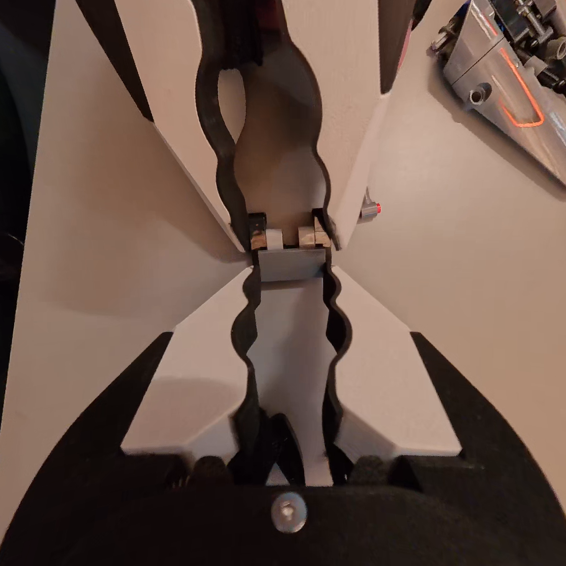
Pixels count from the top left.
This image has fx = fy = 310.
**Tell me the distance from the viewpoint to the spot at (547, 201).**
around 6.2 in

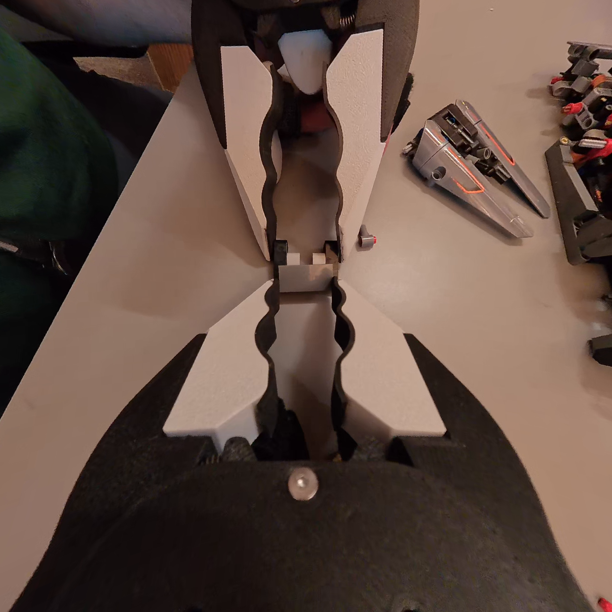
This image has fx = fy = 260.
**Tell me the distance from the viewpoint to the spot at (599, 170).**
around 7.3 in

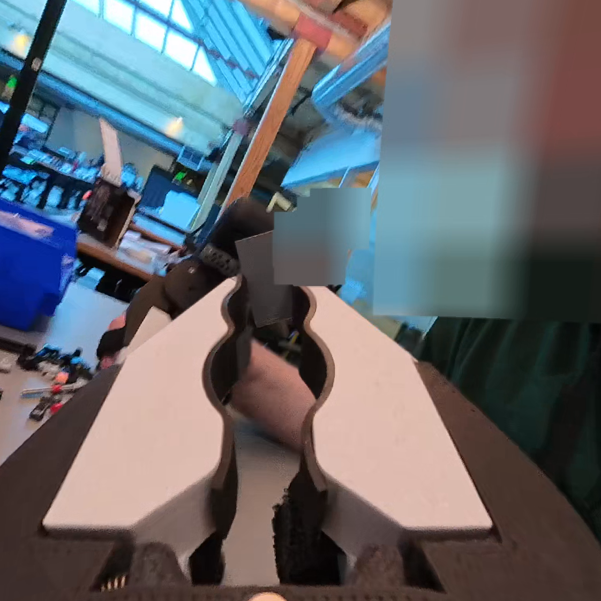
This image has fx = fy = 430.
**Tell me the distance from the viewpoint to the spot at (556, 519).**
around 2.6 in

